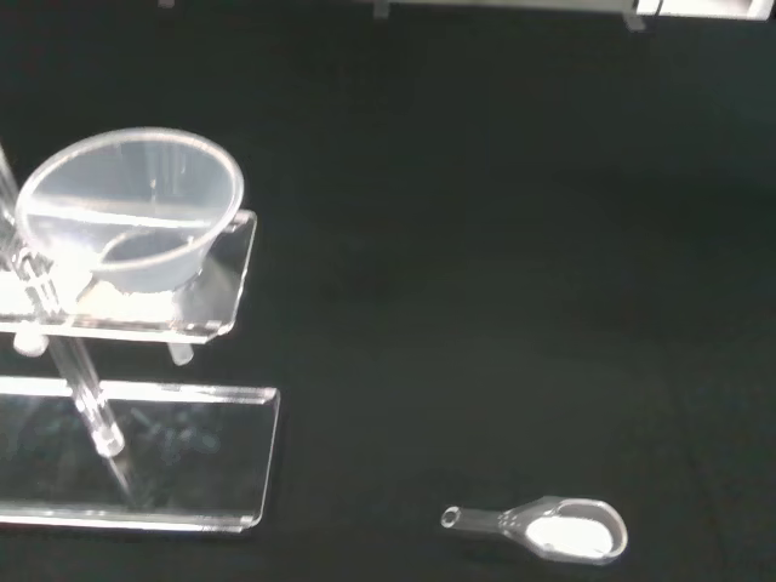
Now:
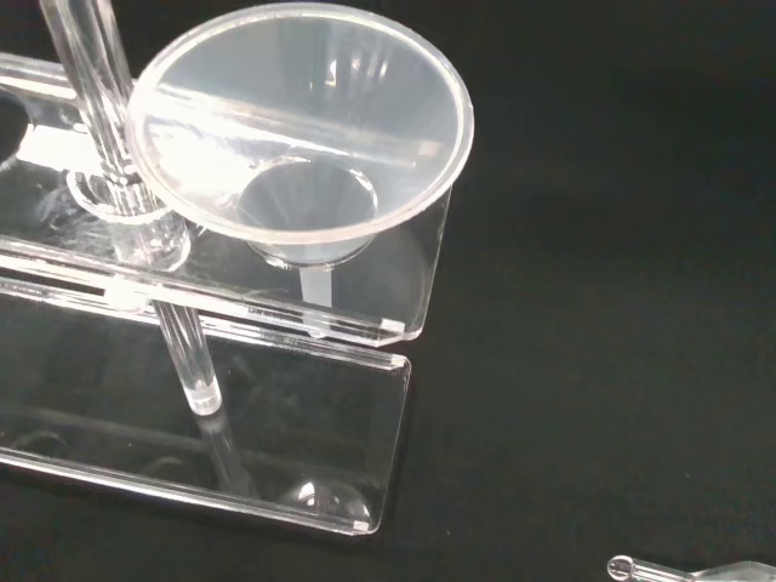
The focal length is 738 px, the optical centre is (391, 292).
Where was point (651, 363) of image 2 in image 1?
[468, 366]
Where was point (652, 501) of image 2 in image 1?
[474, 466]
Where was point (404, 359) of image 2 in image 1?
[273, 392]
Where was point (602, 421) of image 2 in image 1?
[432, 414]
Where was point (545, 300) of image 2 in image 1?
[383, 331]
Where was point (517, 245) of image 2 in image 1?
[359, 293]
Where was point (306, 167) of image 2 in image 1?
[149, 238]
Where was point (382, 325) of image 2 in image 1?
[207, 324]
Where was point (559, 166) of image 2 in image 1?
[389, 230]
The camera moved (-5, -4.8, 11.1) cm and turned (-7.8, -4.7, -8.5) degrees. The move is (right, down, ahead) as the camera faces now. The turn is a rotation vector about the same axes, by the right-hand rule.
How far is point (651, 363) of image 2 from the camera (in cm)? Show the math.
Same point in image 1: (468, 366)
Lens distortion: small
Without the rotation = (468, 366) rotated by (7.8, 4.7, 8.5) degrees = (525, 281)
Shift in x = 525 - 651 = -126 px
Pixels from centre = 525 - 391 = 134 px
Depth = (focal length × move right - pixels from centre × move ahead) / shift = (738 × (-5) - 134 × 11.1) / (-126) = (-3690 - 1487.4) / (-126) = -5177.4 / (-126) = 41.1 cm
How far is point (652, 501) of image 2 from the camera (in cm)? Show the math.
Same point in image 1: (474, 466)
Lens distortion: small
Without the rotation = (474, 466) rotated by (7.8, 4.7, 8.5) degrees = (514, 379)
Shift in x = 514 - 652 = -138 px
Pixels from centre = 514 - 391 = 123 px
Depth = (focal length × move right - pixels from centre × move ahead) / shift = (738 × (-5) - 123 × 11.1) / (-138) = (-3690 - 1365.3) / (-138) = -5055.3 / (-138) = 36.6 cm
